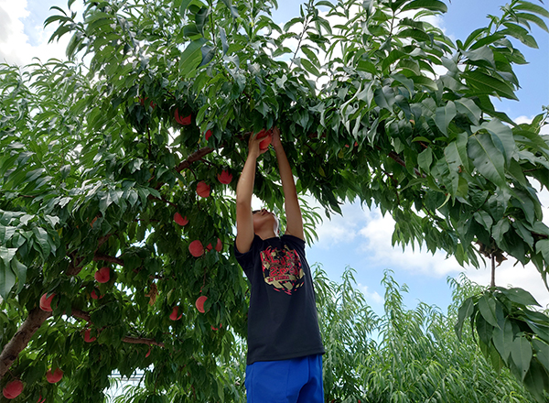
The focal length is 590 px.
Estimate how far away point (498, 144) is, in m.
1.358
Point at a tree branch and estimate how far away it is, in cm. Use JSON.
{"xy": [194, 157], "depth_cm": 249.3}
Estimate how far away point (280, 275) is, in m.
2.058
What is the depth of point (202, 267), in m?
2.545
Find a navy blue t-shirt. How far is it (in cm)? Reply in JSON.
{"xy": [280, 300], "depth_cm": 200.4}
